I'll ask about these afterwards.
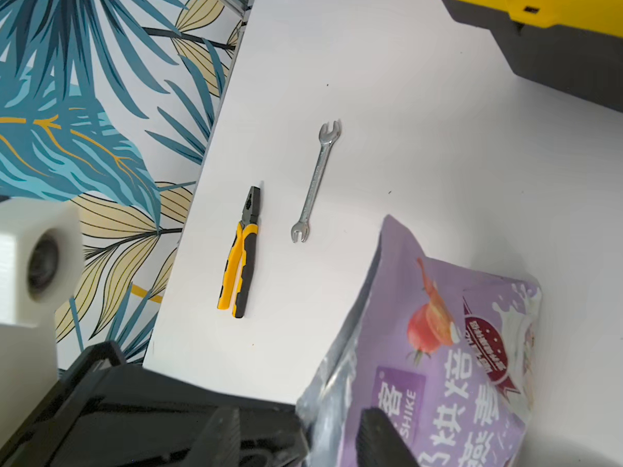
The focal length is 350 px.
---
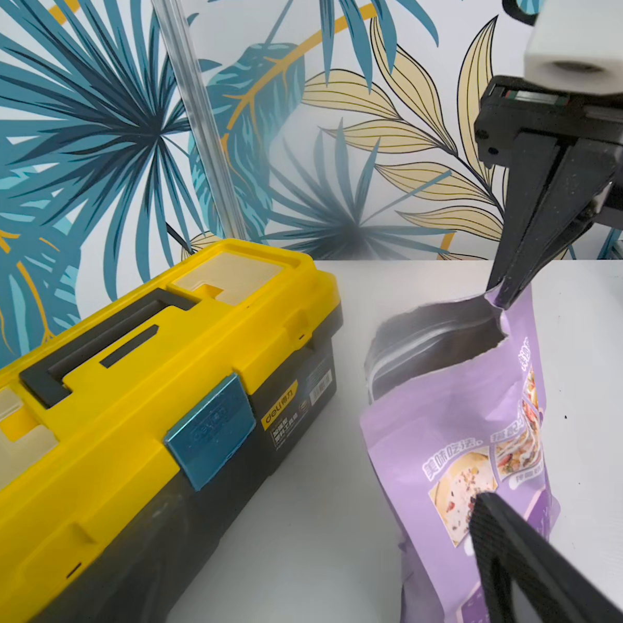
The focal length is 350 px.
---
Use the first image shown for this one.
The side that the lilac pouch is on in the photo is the right.
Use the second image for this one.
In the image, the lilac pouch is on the right.
